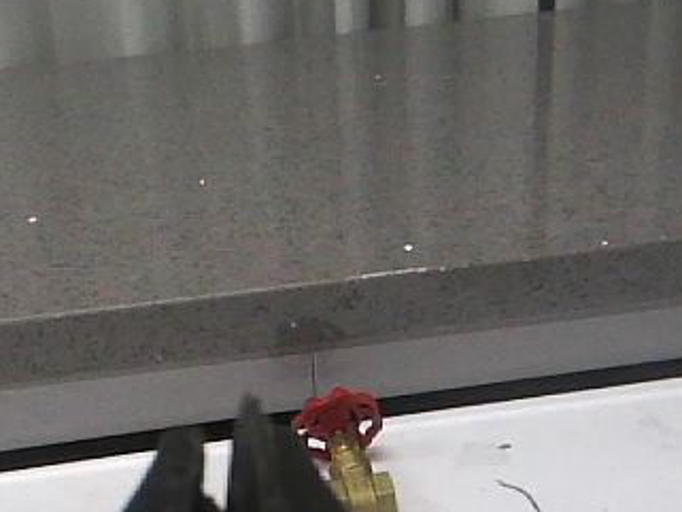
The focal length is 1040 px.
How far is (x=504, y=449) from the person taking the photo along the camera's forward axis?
602 mm

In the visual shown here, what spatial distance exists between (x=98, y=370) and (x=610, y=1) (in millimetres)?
902

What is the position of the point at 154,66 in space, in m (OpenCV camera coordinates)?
(-0.197, -0.200, 1.090)

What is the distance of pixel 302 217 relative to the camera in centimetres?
67.9

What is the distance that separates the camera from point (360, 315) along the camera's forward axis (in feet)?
1.979

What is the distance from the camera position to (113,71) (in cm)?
107.8

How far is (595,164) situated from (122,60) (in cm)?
57.6

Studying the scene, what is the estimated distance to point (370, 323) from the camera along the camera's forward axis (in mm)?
608

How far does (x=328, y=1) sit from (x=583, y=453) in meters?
0.721

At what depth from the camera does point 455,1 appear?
123.4 cm

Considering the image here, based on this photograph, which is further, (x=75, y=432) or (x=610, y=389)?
(x=610, y=389)

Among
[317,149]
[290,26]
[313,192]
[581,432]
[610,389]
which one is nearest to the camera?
[581,432]

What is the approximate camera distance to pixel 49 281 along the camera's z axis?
0.605m

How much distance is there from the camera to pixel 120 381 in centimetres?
59.0

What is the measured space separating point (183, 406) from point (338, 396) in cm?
10.0

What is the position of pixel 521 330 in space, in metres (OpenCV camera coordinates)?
(0.106, 0.044, 0.633)

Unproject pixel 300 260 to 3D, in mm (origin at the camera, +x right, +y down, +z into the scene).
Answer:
(-24, 3, 620)

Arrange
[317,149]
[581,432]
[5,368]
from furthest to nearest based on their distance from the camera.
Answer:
[317,149] → [581,432] → [5,368]

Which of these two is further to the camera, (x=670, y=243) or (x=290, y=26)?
(x=290, y=26)

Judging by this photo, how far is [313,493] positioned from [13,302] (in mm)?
512

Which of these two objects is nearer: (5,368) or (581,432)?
(5,368)

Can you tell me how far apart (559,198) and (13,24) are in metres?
0.668

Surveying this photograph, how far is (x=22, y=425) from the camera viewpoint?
0.589 metres
